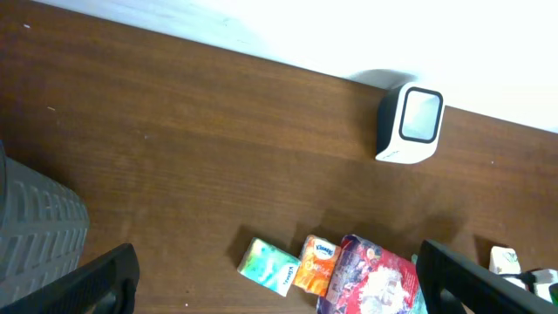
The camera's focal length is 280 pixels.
Output the position of the orange pack relative to the camera: x, y, z in cm, axes x right, y down, z forward. (6.0, 14.3, 42.2)
